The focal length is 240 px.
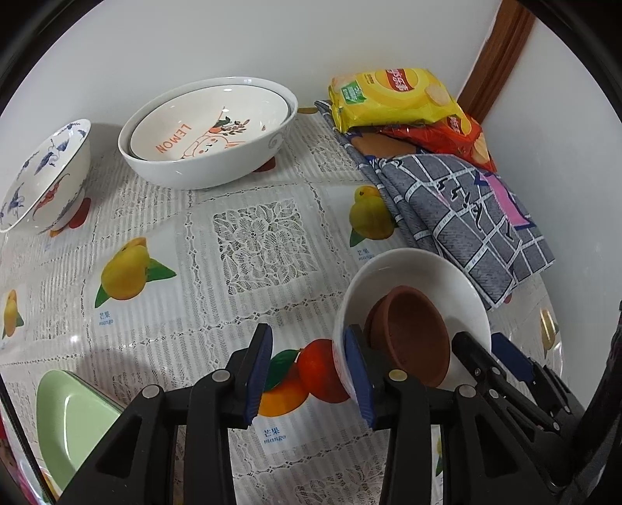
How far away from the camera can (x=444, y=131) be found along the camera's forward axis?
266 millimetres

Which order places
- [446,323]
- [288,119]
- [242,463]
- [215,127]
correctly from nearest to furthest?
1. [242,463]
2. [446,323]
3. [288,119]
4. [215,127]

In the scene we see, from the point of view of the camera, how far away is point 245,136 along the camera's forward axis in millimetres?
251

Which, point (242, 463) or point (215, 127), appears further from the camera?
point (215, 127)

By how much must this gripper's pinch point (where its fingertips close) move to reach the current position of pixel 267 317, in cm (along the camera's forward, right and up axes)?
(5.1, -3.0, -0.1)

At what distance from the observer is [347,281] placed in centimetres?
20.4

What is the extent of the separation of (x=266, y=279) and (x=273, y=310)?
26 millimetres

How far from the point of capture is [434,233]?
192mm

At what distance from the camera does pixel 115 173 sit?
8.72 inches

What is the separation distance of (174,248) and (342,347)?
16.3cm

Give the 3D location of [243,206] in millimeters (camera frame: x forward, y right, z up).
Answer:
(212, -59, 60)

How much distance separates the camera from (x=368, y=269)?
0.472ft

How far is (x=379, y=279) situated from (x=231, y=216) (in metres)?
0.138

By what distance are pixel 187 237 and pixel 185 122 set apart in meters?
0.179

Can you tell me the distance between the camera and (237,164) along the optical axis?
0.603 feet

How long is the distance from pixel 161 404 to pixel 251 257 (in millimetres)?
152

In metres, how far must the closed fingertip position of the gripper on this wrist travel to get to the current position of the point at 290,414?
0.075

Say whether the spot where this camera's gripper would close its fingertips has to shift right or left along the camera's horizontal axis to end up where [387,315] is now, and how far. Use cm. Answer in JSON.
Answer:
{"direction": "right", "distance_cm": 4.8}

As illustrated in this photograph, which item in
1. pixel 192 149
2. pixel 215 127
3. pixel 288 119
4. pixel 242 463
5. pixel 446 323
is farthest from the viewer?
pixel 215 127

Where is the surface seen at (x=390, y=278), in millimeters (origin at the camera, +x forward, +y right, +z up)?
(161, 59, -6)

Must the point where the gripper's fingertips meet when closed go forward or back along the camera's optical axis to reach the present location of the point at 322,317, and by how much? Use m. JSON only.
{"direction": "forward", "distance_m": 0.057}

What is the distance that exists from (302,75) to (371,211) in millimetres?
249

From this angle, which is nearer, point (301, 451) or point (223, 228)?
point (301, 451)

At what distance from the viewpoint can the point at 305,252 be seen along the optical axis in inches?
8.28

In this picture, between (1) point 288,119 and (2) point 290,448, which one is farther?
(1) point 288,119

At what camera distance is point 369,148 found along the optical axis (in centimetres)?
27.3

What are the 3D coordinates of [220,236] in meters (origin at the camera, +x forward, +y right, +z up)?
(0.200, -0.076, 0.030)
